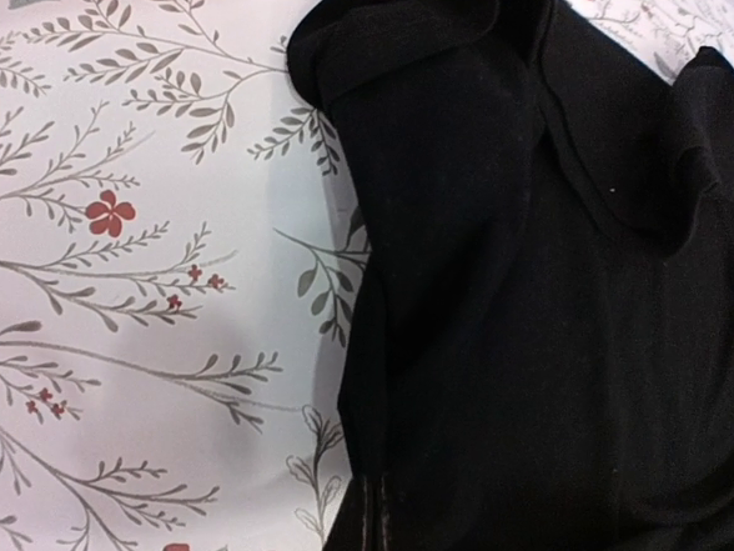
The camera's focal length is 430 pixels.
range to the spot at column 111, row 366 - 105 mm
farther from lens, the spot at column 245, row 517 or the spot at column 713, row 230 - the spot at column 713, row 230
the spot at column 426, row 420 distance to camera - 122 mm
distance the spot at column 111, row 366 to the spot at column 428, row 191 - 105 mm
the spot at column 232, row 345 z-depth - 117 mm
